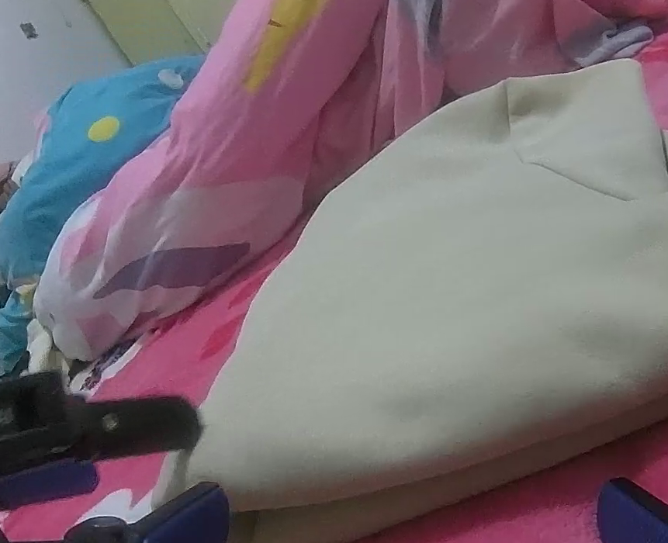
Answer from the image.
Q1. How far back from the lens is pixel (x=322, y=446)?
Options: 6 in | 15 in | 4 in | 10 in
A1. 6 in

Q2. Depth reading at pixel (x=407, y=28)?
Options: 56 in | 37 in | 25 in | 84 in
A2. 25 in

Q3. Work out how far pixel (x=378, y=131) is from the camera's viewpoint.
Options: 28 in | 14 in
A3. 28 in

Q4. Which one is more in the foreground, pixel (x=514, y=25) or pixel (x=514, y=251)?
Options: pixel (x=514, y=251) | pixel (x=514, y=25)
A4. pixel (x=514, y=251)

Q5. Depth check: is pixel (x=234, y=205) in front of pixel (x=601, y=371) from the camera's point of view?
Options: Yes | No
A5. No

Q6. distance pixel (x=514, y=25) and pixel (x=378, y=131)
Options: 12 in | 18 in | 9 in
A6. 9 in

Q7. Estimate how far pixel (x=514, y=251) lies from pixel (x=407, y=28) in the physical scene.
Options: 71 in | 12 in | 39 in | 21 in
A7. 21 in

